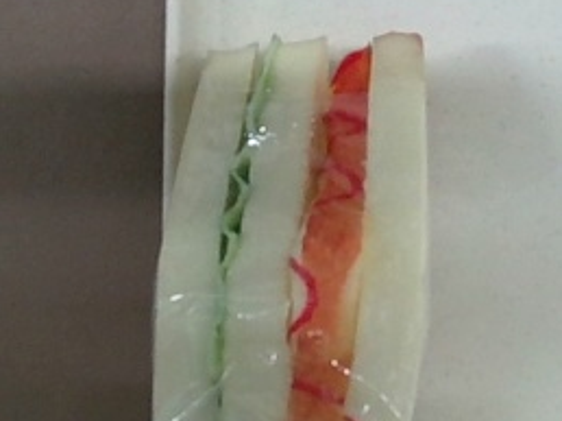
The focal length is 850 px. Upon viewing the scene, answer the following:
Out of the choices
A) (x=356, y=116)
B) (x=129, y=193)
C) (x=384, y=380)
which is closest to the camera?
(x=384, y=380)

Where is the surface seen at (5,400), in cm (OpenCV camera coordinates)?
(-7.6, 5.3, 24.9)

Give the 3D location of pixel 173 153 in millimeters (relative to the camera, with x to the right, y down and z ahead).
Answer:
(-26, -14, 218)

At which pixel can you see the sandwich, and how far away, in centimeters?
(299, 291), 14.1 centimeters

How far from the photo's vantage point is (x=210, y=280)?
146mm

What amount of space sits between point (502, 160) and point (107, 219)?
105 mm

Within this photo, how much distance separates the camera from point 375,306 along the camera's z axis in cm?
13.8

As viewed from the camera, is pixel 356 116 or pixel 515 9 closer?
pixel 356 116

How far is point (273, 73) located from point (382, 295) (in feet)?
0.187

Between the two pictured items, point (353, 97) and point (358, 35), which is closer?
point (353, 97)

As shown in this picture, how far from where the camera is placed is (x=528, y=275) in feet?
0.707

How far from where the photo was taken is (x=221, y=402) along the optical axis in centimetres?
13.4

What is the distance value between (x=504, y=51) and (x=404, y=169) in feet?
0.238

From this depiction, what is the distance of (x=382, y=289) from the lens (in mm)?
139

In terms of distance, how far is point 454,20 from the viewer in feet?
0.679

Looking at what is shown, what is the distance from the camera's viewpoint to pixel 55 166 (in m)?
0.232

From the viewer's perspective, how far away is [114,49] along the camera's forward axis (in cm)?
22.3

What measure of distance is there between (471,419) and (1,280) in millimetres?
134
